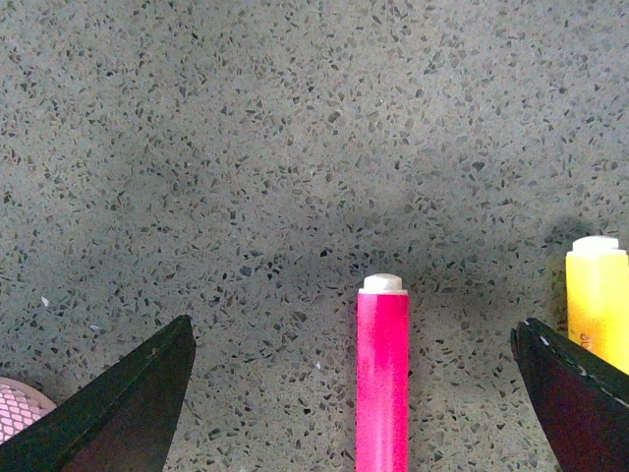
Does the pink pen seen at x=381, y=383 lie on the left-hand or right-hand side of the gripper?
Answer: Pretty sure it's right.
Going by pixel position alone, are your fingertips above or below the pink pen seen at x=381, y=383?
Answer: The fingertips appear above the pink pen seen at x=381, y=383 in the photo.
